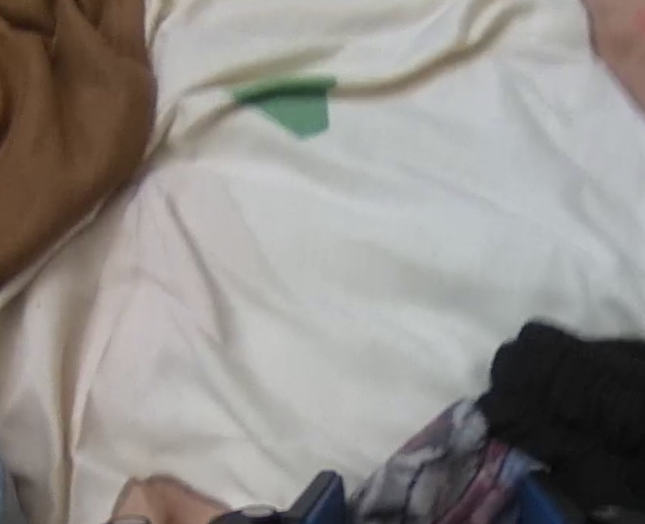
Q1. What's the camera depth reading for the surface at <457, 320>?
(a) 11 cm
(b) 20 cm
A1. b

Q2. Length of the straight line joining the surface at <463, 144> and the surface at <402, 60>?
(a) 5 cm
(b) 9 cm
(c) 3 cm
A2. a

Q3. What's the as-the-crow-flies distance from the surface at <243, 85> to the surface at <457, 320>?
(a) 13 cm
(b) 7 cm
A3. a

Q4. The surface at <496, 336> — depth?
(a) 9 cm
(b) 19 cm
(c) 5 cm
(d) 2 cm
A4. b

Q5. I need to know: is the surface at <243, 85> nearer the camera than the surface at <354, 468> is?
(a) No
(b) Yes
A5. a

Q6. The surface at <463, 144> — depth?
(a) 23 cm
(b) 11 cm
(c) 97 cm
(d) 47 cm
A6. a

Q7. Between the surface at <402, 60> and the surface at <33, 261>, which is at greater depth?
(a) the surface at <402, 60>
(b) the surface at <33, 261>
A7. a

